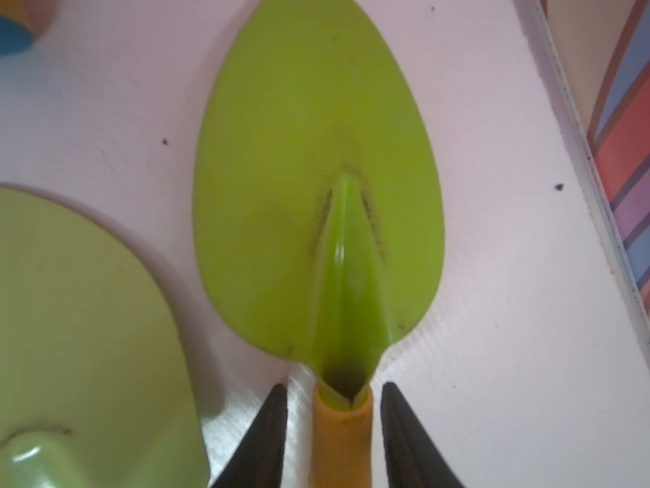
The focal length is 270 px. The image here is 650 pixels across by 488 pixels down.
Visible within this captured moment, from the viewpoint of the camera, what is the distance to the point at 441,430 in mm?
116

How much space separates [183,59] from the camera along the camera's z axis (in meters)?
0.078

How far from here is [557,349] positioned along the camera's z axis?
0.124 metres

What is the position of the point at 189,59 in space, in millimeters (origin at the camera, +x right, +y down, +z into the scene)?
(-38, -48, 78)

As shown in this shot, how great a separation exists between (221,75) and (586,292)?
17.2 centimetres

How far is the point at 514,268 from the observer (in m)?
0.113

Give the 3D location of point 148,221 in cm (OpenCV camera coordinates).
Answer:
(-5.2, -0.6, 8.2)

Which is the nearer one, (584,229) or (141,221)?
(141,221)

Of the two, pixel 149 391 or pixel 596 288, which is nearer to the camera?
pixel 149 391

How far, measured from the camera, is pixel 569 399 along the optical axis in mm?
130

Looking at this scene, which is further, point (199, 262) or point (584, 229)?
point (584, 229)

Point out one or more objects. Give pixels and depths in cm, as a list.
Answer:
- paler green blade [61,317]: 7.8 cm

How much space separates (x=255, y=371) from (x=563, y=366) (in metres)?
0.142

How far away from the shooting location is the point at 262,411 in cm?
8.0

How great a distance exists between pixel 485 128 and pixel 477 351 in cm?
8.5

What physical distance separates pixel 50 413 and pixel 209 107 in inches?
3.61

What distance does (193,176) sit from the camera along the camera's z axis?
0.266 ft

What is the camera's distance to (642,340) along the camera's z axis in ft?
0.451
